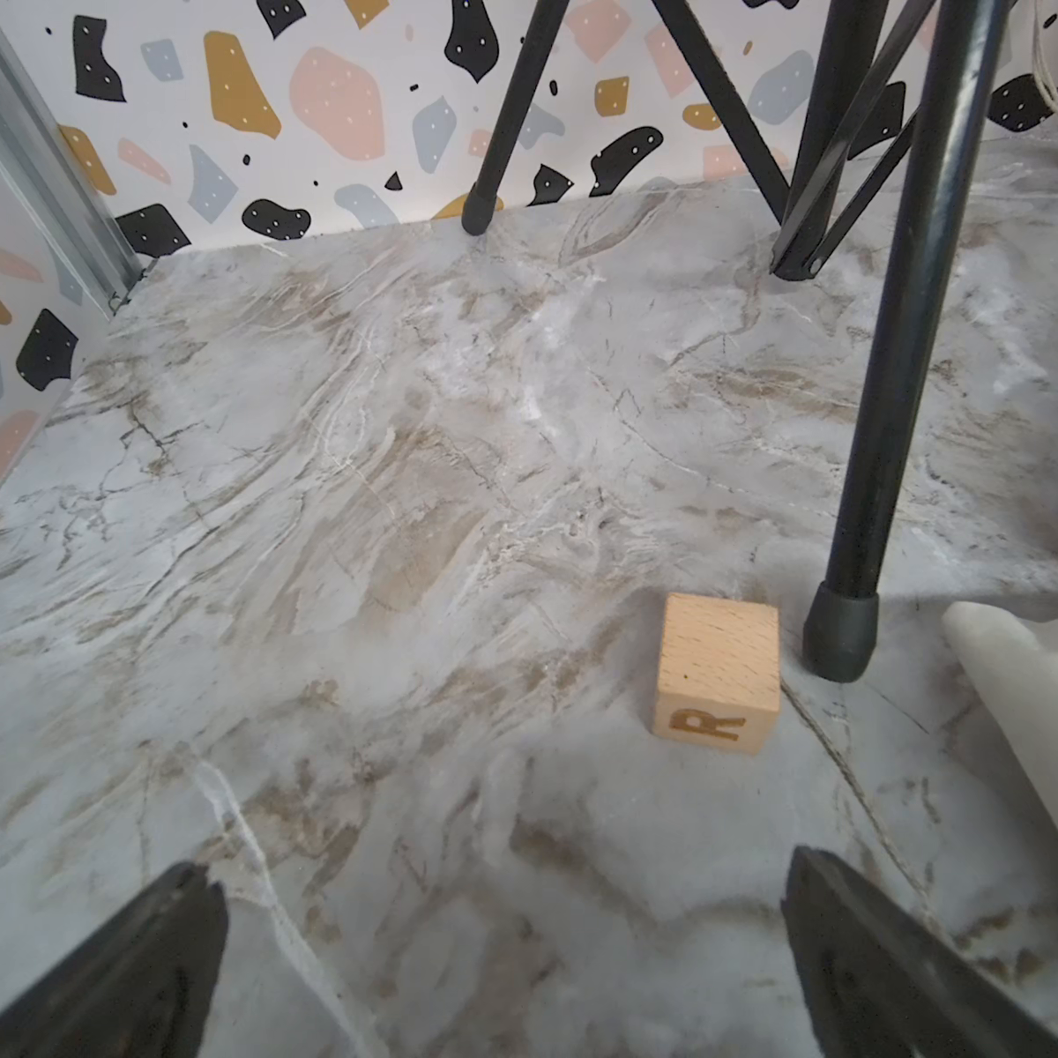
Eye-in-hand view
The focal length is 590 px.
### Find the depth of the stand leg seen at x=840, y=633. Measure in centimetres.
16.1

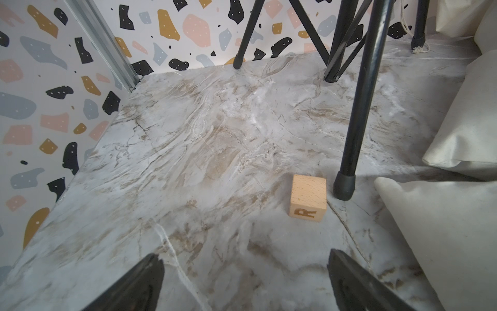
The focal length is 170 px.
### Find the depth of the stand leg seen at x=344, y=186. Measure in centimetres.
16.2

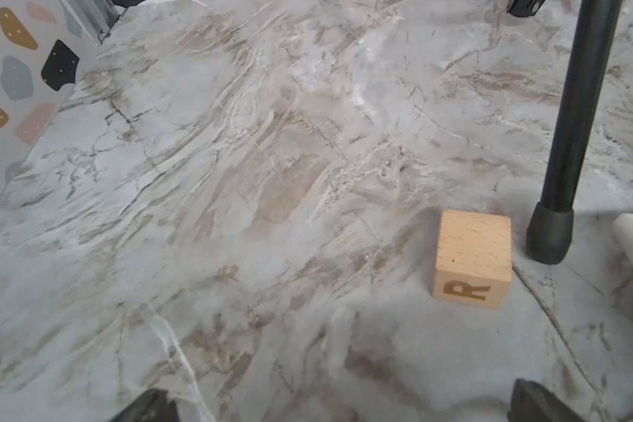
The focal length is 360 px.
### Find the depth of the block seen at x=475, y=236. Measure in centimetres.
15.3

